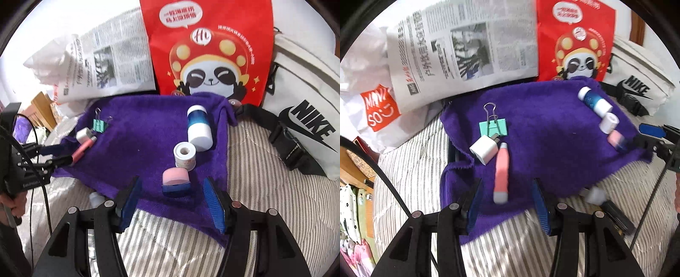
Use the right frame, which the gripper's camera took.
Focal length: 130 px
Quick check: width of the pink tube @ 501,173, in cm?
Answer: I'd say 1.6 centimeters.
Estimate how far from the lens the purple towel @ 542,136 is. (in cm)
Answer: Approximately 20.3 centimeters.
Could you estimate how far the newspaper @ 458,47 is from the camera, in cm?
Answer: 15.9 centimeters from the camera.
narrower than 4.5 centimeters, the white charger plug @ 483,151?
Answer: yes
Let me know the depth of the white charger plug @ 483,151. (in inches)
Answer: Depth: 6.6 inches.
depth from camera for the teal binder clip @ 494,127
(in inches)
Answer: Its depth is about 8.0 inches.
